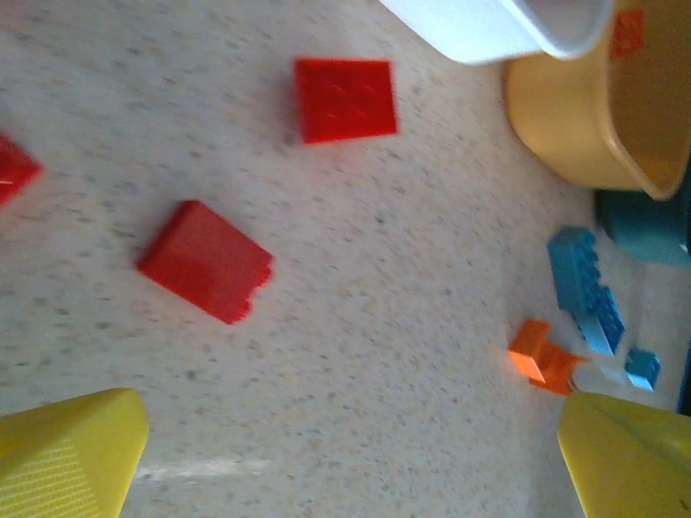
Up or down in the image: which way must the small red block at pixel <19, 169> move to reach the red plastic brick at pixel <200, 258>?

Down

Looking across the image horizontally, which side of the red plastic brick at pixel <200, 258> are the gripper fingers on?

Right

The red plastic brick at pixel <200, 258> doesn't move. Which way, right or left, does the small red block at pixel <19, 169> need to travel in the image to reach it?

Right

